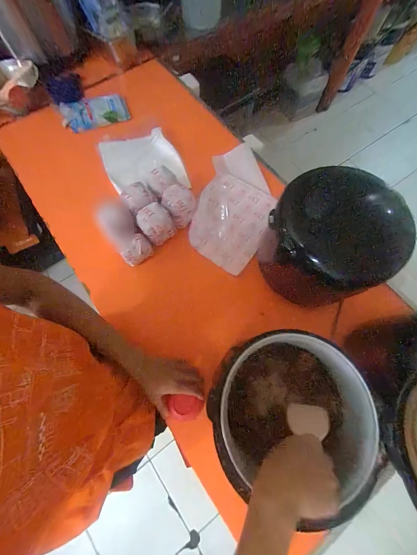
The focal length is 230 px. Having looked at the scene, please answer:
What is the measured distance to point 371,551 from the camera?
1154mm

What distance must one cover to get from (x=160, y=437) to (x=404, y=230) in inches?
54.47

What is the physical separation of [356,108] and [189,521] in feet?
10.586

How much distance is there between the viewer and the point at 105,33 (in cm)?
75.8

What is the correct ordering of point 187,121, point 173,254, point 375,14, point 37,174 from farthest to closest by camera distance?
point 375,14
point 187,121
point 37,174
point 173,254

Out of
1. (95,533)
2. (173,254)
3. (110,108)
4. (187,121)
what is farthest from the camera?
(95,533)

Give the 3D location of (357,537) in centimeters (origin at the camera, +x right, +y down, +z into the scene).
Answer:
(79.5, 138.4, 120.8)

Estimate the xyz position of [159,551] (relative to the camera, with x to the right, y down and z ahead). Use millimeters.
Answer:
(-235, 1314, 1086)

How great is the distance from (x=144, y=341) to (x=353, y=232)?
587mm

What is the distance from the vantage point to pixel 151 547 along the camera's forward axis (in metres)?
1.099

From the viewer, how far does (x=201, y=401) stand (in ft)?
1.623

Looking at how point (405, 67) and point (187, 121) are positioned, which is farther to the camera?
point (405, 67)

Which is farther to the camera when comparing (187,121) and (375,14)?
(375,14)

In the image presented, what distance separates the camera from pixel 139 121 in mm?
992

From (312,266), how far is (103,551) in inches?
64.29

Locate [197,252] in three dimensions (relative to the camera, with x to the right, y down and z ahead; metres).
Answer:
(-0.033, -0.072, 0.651)

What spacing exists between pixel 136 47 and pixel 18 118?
464mm

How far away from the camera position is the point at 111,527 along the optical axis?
1.158 meters

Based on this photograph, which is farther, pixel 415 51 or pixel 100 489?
pixel 415 51

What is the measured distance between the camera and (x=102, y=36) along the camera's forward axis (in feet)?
2.563

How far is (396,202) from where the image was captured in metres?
0.431

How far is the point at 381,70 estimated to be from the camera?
1868 mm

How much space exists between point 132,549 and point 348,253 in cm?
162.9
